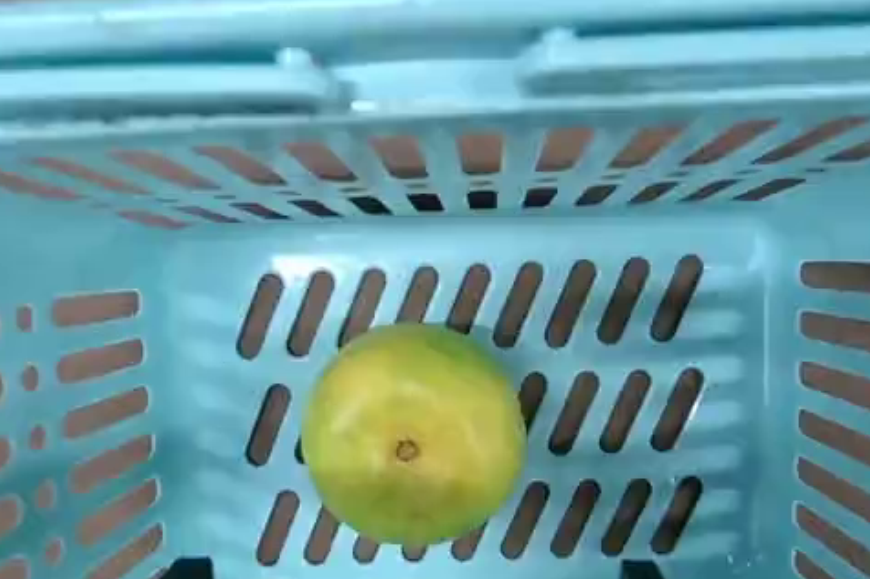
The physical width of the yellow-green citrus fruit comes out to 0.08 m.
